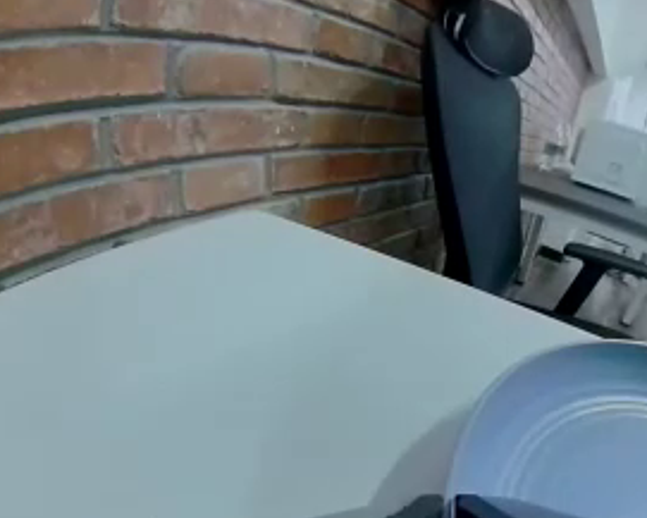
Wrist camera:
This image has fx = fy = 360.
Q1. Less than 9 inches between the lens and the surface at 235,87?
A1. No.

Q2. distance from camera to the surface at 270,469?
A2. The camera is 5.6 inches from the surface at 270,469.

Q3. Calculate the distance from the surface at 196,509 to the surface at 235,87.
A3. Looks like 15.4 inches.

Q4. between the surface at 266,232 and the surface at 196,509 which is further from camera
A4. the surface at 266,232

Q5. Which is farther out, the surface at 476,249 or the surface at 612,364?
A5. The surface at 476,249 lies farther out.

Q6. How far is the surface at 139,433 from where the picture was taken?
A6. Its depth is about 6.3 inches.

